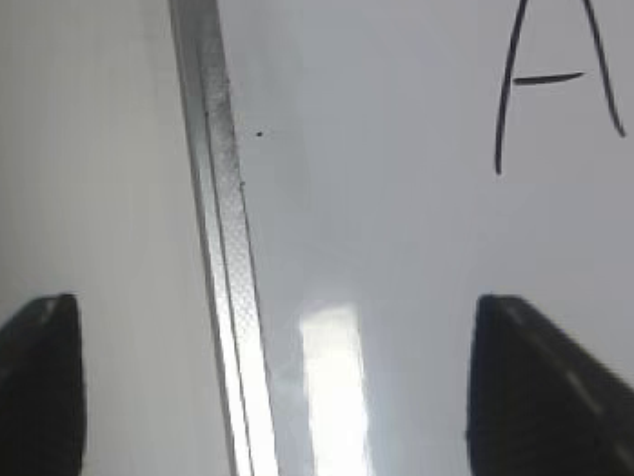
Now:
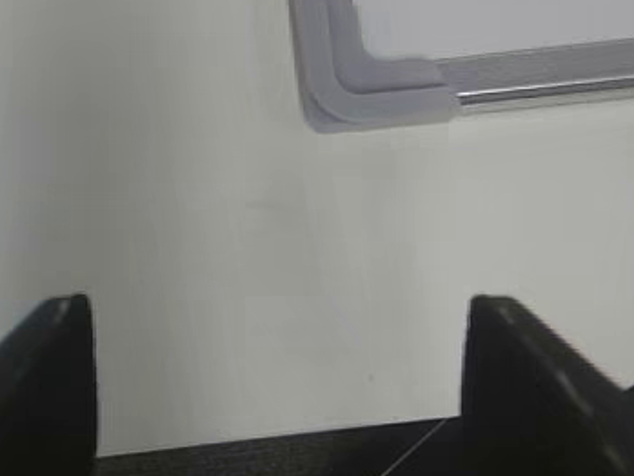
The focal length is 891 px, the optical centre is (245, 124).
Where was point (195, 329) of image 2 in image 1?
out of view
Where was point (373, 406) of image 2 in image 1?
out of view
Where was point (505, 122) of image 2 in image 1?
out of view
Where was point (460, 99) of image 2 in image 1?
out of view
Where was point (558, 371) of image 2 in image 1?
on the gripper
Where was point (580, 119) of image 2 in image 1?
out of view
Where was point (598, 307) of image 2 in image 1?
out of view
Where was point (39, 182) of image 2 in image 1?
out of view
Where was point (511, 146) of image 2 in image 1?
out of view
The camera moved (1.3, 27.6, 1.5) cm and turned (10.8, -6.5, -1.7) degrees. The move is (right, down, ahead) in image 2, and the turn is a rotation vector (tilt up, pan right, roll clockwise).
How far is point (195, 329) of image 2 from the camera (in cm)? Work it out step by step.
Match in image 1: out of view, so can't triangulate
Depth ~ 28.7 cm
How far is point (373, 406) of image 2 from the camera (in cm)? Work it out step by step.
Match in image 1: out of view, so can't triangulate
Depth ~ 28.1 cm
